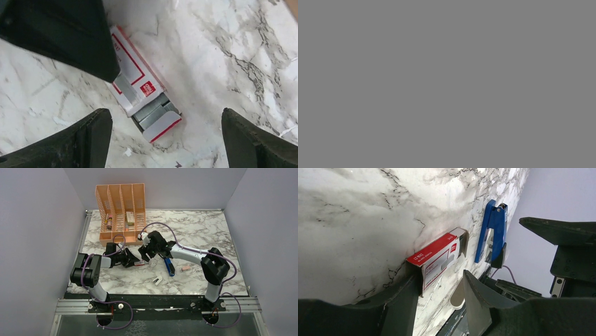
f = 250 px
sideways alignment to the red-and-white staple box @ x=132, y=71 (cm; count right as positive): -2.8
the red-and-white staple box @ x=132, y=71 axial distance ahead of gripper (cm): 5.3
